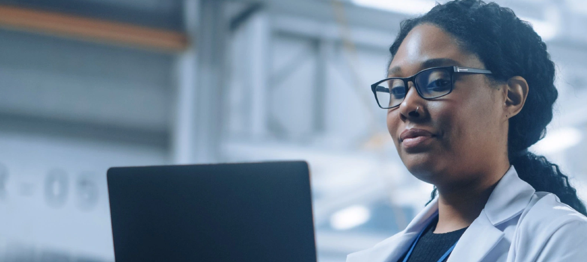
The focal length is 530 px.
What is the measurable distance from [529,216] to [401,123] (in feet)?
0.90

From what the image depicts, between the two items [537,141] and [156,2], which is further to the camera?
[156,2]

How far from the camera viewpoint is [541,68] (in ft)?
3.49

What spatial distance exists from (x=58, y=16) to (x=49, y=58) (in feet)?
1.52

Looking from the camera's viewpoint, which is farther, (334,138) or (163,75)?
(334,138)

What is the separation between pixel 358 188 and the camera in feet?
13.5

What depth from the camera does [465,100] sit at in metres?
0.96

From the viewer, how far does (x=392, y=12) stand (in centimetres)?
376

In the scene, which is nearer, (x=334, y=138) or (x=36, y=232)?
(x=36, y=232)

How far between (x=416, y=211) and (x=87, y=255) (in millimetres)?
3060

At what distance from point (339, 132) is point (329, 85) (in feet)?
1.36

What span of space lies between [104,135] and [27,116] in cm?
49

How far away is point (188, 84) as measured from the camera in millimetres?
3349

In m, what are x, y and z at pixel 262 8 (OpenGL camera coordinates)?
(-0.20, 0.79, -3.47)

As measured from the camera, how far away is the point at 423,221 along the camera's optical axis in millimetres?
1201

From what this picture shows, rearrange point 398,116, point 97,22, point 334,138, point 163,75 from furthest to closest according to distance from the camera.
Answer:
point 334,138, point 163,75, point 97,22, point 398,116

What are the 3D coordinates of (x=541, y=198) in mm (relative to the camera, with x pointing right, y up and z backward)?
(437, -118, -950)

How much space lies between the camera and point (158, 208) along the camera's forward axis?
33.7 inches

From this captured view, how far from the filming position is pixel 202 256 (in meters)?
0.83

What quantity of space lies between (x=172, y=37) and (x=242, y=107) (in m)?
0.87

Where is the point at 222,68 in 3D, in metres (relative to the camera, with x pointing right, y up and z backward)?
(-0.45, 0.40, -3.40)

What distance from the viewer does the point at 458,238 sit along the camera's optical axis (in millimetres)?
1026

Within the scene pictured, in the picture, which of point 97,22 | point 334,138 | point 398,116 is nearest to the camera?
point 398,116
